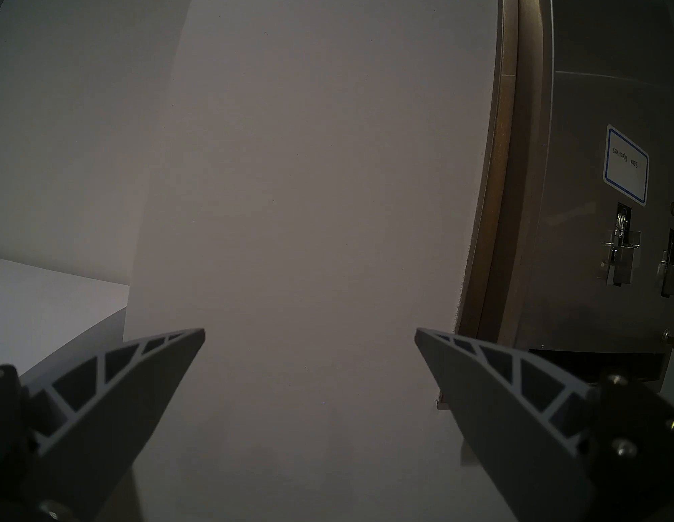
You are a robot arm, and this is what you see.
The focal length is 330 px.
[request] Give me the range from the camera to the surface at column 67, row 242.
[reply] 43.0 centimeters
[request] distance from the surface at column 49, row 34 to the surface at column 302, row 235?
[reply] 56.4 centimeters
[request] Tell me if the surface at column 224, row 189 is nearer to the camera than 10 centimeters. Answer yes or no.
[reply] No
